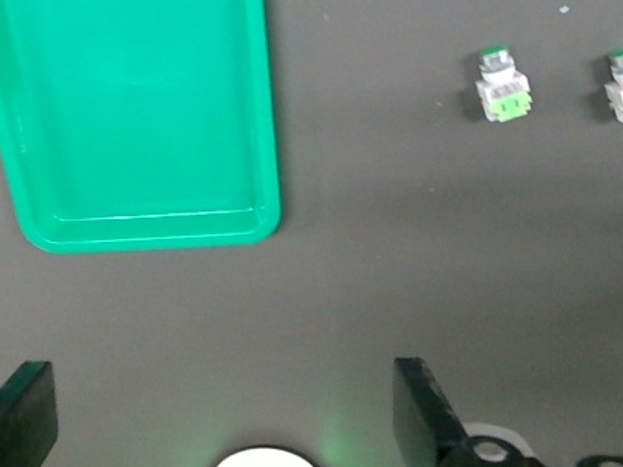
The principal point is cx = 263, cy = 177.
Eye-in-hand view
Question: Locate the green button in 3D relative to the camera. Output x, y, z in mm, where the axes are x right, y up, z forward.
Answer: (212, 77, 513)

